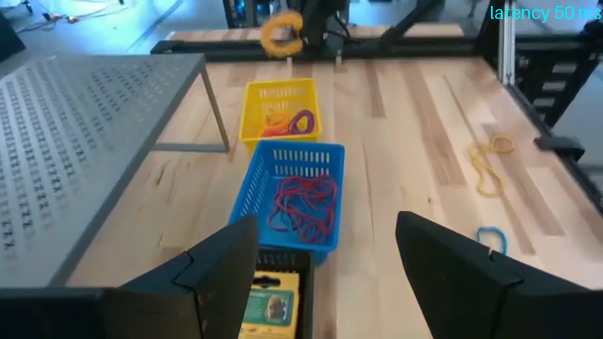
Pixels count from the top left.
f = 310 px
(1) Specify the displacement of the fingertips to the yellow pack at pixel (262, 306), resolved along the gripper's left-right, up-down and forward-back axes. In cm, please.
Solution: Left 5.1 cm, down 16.9 cm, forward 13.8 cm.
